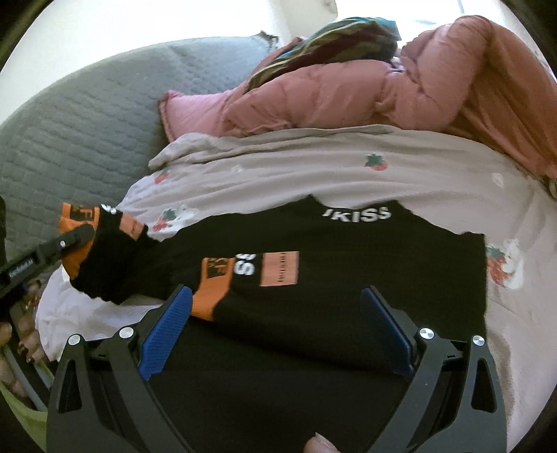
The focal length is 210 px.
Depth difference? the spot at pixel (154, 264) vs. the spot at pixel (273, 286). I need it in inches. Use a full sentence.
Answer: Subtracting the depth of the spot at pixel (273, 286) from that of the spot at pixel (154, 264) gives 1.7 inches.
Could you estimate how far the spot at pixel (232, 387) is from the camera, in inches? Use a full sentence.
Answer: From the lens, the spot at pixel (232, 387) is about 5.5 inches away.
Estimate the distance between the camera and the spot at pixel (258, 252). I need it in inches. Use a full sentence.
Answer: The camera sees the spot at pixel (258, 252) at a depth of 10.7 inches.
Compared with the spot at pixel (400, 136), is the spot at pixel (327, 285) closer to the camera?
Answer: yes
